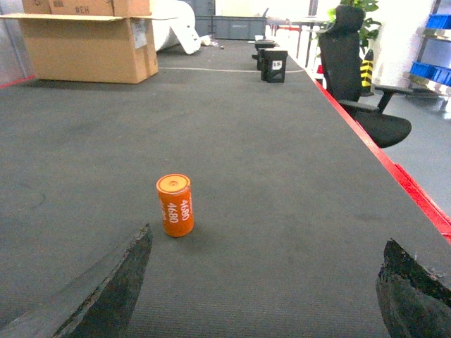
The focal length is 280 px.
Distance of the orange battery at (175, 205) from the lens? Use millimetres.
377 millimetres

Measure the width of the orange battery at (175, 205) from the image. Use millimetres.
42 millimetres

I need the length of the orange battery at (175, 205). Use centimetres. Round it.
9 centimetres

